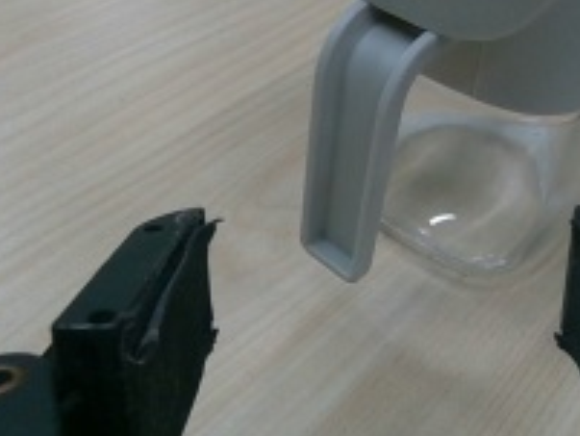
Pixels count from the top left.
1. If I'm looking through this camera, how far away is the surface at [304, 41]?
30.1 centimetres or so.
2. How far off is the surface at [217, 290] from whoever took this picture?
The camera is 20.0 centimetres from the surface at [217, 290].
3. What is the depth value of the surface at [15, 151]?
It's 24.6 centimetres away.
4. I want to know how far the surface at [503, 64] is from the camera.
14.3 centimetres.
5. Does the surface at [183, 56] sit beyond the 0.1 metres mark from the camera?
yes
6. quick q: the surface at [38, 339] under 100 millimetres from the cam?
no
